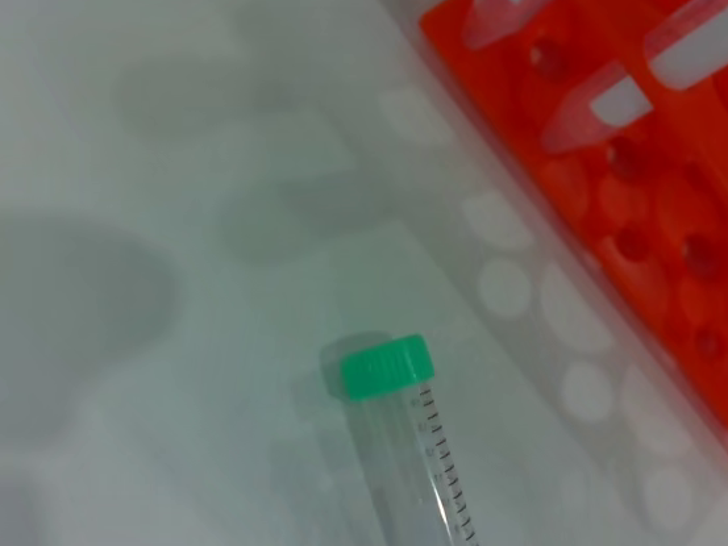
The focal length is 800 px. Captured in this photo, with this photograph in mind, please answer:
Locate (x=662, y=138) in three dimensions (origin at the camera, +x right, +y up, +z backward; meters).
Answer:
(0.084, 0.038, -0.230)

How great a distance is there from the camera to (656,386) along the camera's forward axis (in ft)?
0.730

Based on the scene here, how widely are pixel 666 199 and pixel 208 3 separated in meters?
0.132

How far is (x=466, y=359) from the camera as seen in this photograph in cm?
20.0

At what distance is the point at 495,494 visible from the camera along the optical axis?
0.194m

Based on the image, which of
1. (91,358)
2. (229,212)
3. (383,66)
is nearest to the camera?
(91,358)

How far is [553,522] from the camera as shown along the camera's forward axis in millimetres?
199

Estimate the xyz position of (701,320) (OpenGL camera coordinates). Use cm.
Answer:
(9.2, -1.3, -22.3)

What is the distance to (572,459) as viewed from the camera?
0.205m

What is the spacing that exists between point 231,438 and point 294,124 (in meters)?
0.077

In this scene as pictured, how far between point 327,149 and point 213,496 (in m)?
0.086

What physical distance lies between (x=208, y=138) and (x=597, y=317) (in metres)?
0.113

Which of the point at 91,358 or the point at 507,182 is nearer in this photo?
the point at 91,358

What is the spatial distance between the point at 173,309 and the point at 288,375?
0.030 m

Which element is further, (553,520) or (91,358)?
(553,520)

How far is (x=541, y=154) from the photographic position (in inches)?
8.41

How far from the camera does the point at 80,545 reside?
154 millimetres

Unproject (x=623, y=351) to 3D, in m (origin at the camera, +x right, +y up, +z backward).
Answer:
(0.070, -0.022, -0.220)

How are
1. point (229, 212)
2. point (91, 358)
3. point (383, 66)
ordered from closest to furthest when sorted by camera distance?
1. point (91, 358)
2. point (229, 212)
3. point (383, 66)

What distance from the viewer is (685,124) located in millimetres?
176

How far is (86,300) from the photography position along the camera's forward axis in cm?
16.6

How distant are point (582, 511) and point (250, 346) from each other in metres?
0.094

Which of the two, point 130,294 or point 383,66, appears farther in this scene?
point 383,66
